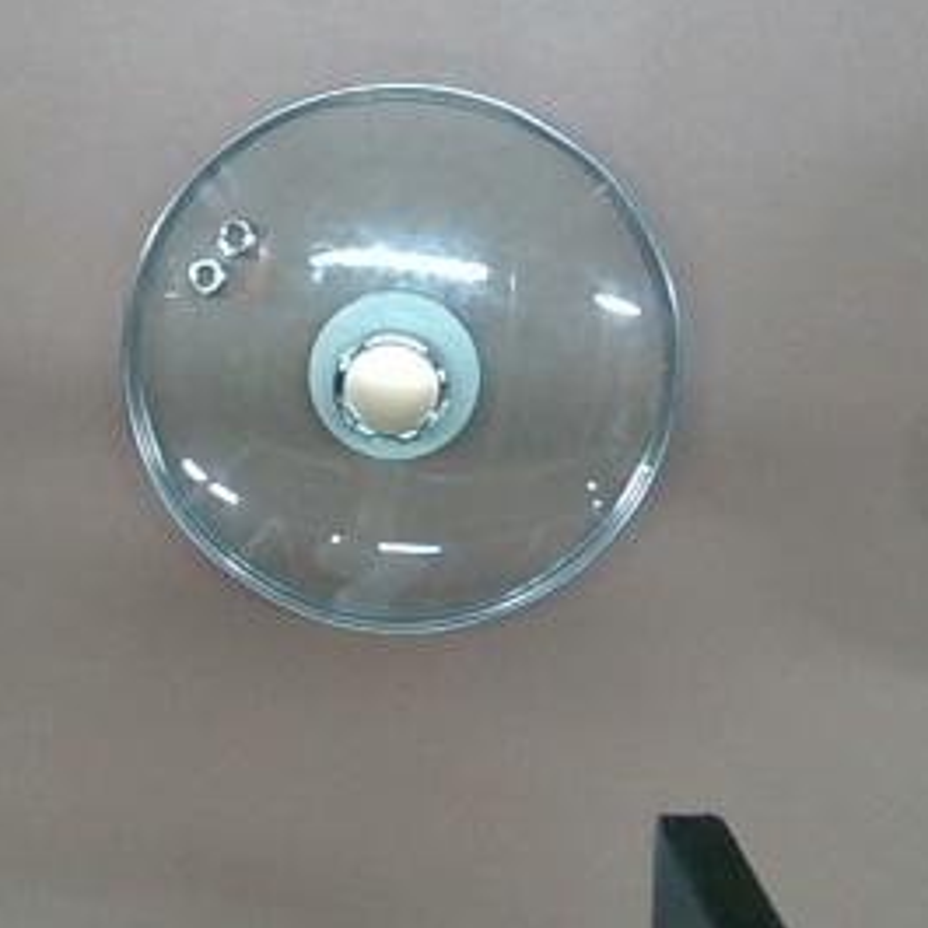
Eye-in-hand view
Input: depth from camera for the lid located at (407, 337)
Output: 562 millimeters
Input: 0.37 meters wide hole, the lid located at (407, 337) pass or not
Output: yes
